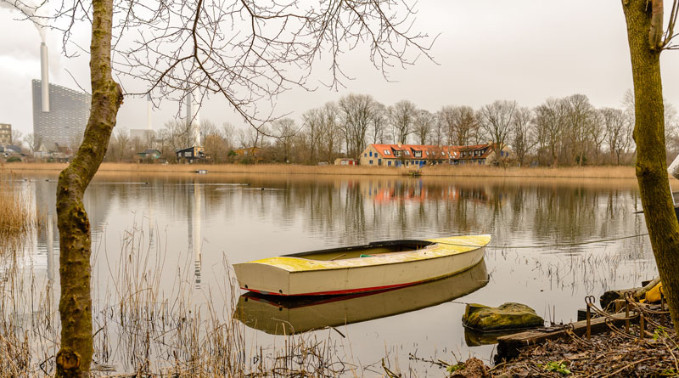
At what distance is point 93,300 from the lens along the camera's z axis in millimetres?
8914

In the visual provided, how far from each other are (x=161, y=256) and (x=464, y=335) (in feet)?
29.3

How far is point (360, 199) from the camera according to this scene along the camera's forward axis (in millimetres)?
31938

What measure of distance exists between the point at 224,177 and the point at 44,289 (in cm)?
5302

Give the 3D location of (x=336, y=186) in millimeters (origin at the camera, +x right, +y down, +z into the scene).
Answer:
(-272, -233, 44406)

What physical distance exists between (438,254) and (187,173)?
65.1 metres

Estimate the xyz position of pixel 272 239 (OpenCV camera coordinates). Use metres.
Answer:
(-2.34, 1.74, 16.83)

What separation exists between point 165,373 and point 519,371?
13.0 feet

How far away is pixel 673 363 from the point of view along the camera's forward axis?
4.07 m

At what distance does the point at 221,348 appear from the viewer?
19.8 ft

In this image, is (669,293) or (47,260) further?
(47,260)

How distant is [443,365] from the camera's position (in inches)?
257

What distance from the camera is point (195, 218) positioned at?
2148 centimetres

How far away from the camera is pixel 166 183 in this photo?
46188mm

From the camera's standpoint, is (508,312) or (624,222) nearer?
(508,312)

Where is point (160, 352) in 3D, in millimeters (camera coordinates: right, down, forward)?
(-2509, 2289, 6805)

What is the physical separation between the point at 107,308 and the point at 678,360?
813cm

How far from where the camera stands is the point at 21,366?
531cm

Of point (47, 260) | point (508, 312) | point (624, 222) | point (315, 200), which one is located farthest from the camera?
point (315, 200)

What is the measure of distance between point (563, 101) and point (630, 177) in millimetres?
19499

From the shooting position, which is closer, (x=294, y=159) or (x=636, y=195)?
(x=636, y=195)

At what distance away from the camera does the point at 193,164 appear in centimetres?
7594

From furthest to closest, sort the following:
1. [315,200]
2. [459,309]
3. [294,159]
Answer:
[294,159] → [315,200] → [459,309]
